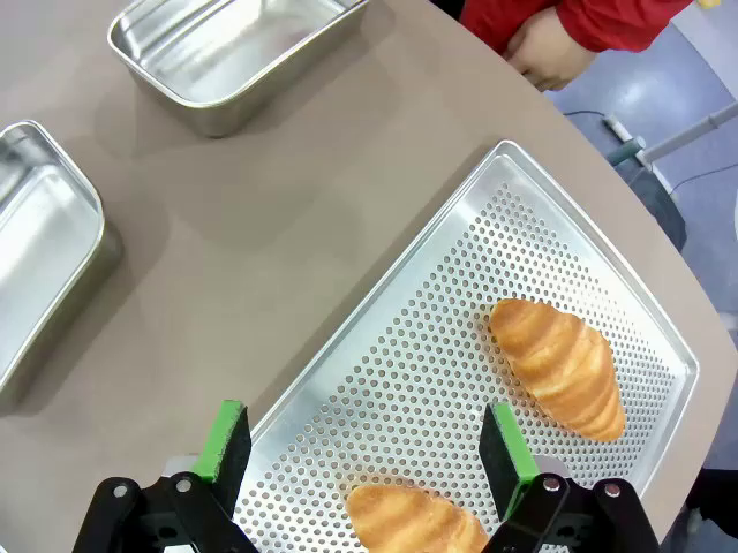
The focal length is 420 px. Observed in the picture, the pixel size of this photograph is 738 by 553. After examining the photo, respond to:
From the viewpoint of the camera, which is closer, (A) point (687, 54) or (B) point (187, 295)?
(B) point (187, 295)

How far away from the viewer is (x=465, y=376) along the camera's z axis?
0.277 meters

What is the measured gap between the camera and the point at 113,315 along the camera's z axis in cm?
23.5

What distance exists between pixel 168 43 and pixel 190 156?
10.7 centimetres

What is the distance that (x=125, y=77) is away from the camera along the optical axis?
0.257 meters

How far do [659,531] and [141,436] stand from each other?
1.559 feet

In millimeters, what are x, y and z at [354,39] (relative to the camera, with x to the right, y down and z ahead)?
(-13, -201, 303)

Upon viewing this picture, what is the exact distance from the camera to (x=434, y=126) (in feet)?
0.996

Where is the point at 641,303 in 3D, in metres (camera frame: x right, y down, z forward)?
(0.244, 0.017, 0.322)

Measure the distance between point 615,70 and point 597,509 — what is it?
87.64 inches

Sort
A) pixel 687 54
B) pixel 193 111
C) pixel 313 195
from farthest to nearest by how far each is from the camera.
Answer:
pixel 687 54, pixel 313 195, pixel 193 111

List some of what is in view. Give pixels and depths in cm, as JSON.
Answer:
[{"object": "perforated tray", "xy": [381, 381], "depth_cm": 26.4}]

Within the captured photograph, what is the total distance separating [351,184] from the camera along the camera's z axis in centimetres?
28.2

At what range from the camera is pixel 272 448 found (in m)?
0.242

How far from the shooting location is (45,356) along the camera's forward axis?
209 millimetres

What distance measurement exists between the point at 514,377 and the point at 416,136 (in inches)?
7.54

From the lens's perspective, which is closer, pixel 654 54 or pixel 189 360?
pixel 189 360

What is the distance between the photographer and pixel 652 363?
0.317m
